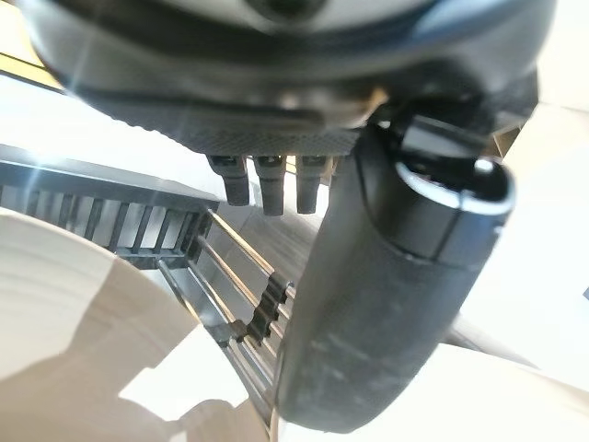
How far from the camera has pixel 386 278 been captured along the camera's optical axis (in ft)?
0.176

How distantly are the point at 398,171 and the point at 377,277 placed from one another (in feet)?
0.067

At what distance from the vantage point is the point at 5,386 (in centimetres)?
16.7

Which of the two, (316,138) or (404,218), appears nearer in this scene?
(404,218)

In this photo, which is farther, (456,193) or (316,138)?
(316,138)

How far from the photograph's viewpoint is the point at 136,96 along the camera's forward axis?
55 mm

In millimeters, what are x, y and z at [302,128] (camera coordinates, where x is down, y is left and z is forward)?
(-23, 1, 63)

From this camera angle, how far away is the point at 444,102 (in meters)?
0.052

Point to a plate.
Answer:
[73,313]

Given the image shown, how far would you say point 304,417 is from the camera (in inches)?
3.55

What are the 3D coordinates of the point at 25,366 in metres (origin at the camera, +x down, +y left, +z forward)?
(0.086, 0.178, 0.175)

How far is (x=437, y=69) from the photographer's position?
0.047m

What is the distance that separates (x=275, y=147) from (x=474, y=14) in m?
0.048

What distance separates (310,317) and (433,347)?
0.029 meters

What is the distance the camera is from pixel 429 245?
48 mm

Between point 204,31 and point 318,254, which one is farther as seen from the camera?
point 318,254

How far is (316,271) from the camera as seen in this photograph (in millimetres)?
65

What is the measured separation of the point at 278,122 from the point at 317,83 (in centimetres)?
1.4

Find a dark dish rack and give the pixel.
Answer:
(229, 294)
